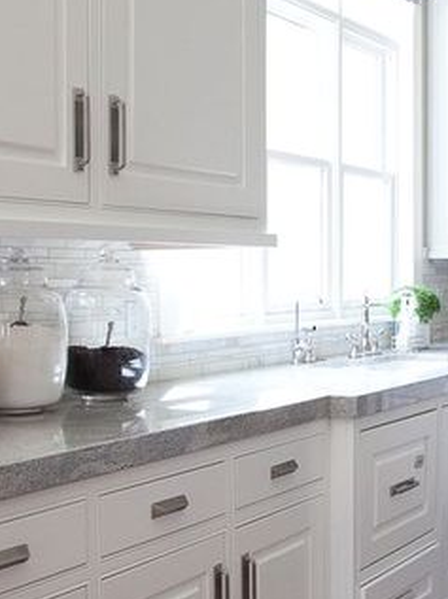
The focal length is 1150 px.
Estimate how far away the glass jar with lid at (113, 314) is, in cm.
279.9
